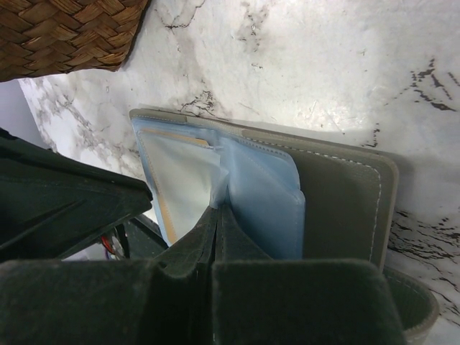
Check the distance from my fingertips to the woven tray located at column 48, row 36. About 110 mm.
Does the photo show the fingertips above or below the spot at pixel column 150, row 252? Above.
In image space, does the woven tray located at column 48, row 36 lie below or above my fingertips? Above.
